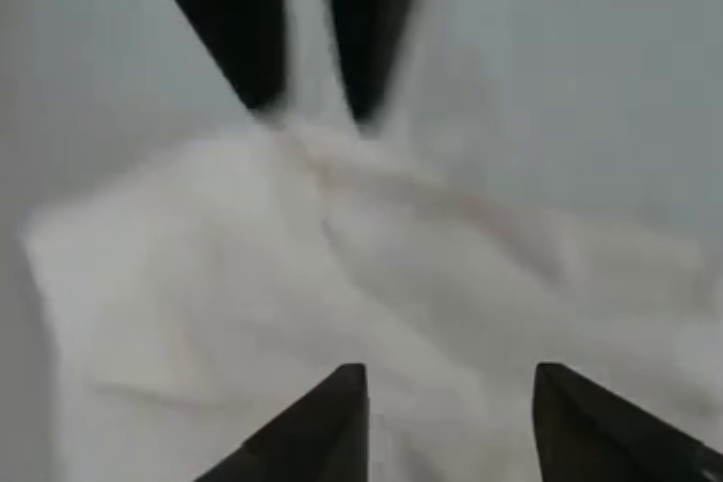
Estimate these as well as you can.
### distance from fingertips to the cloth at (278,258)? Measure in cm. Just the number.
11.5

